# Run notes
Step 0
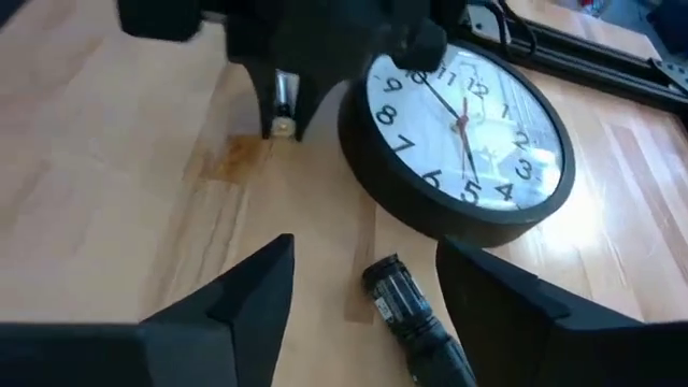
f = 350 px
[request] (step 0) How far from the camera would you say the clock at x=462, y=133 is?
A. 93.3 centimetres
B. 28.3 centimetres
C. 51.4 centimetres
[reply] B
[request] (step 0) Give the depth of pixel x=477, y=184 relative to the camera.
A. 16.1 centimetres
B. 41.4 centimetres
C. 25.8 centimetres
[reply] C
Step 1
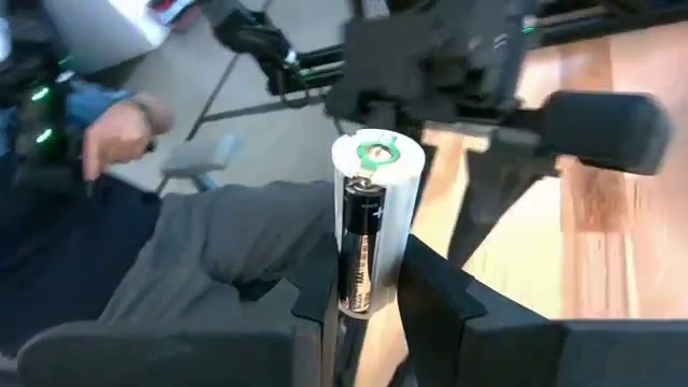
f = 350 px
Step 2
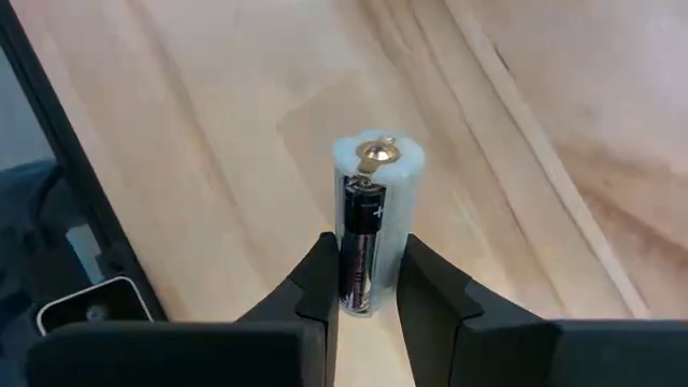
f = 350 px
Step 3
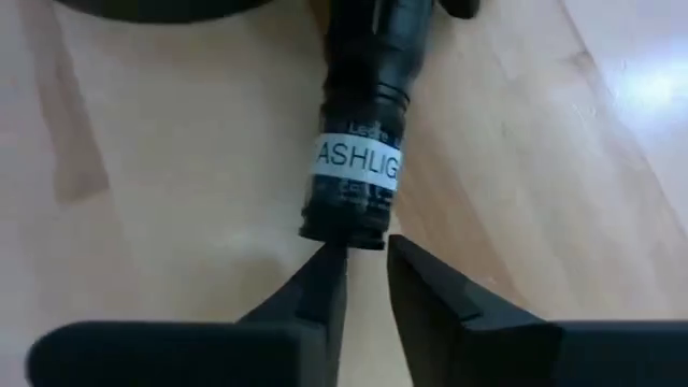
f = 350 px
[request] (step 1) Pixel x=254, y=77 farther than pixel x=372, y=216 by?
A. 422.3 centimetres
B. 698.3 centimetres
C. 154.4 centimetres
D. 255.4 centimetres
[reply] D
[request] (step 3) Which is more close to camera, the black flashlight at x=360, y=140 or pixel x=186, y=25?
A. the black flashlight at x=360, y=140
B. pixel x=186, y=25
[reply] A
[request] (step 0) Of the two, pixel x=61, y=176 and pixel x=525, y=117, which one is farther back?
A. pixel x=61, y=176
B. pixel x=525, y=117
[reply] B
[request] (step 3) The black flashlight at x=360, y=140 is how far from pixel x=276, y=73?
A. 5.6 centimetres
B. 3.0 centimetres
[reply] A
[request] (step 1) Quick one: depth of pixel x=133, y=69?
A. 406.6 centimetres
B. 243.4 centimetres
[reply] A
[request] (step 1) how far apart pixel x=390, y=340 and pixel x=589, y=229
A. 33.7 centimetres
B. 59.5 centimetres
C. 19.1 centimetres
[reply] C
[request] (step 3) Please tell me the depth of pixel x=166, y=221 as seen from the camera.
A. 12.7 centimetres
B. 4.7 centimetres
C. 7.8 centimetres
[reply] A
